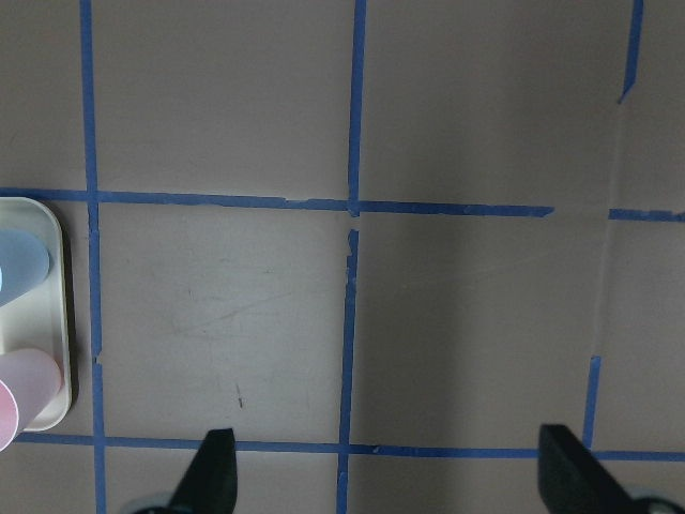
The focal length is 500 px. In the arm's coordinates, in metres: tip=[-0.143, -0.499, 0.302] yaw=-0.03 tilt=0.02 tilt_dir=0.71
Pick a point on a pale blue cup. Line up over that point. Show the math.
Pale blue cup: at (25, 257)
Spot straight below the gripper: (356, 287)
Gap right in the picture ≈ -0.279 m
Gap up in the picture ≈ 0.040 m
Picture right, in the arm's axes = (cos(yaw), sin(yaw)) = (cos(-0.03), sin(-0.03)) = (1.000, -0.030)
Picture up, in the arm's axes = (-sin(yaw), cos(yaw)) = (0.030, 1.000)
Move = gap right · picture right + gap up · picture up = -0.279 · (1.000, -0.030) + 0.040 · (0.030, 1.000) = (-0.278, 0.048) m
New position = tip + move = (-0.143, -0.499) + (-0.278, 0.048) = (-0.421, -0.451) m
Length of the move = √((-0.278)² + 0.048²) = 0.282 m
Lined up to begin with (within 0.02 m)? 0.282 ≥ 0.02, so no
